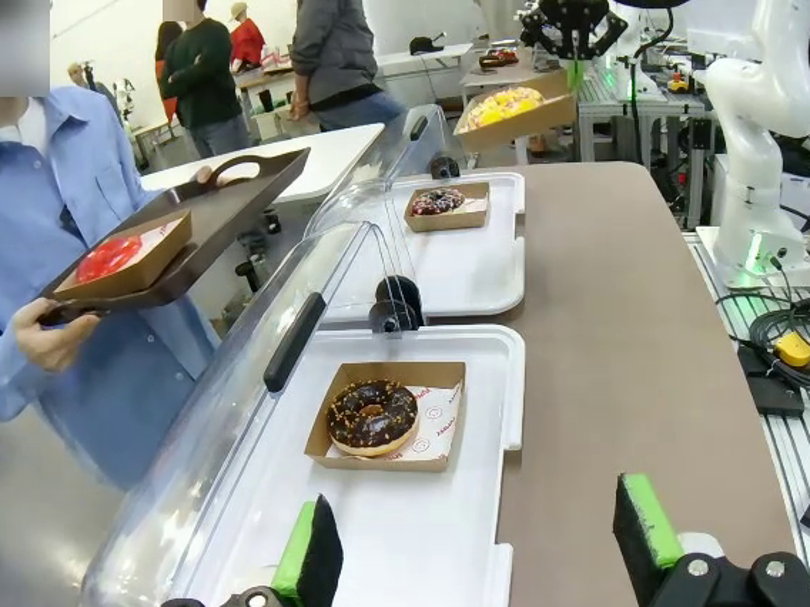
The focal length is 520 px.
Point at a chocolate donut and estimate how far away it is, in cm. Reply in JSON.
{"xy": [374, 412], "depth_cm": 51.6}
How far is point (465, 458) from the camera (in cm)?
47.9
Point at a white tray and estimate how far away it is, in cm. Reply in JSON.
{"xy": [421, 603], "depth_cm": 37.2}
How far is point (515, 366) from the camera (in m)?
0.538
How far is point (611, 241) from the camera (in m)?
0.754
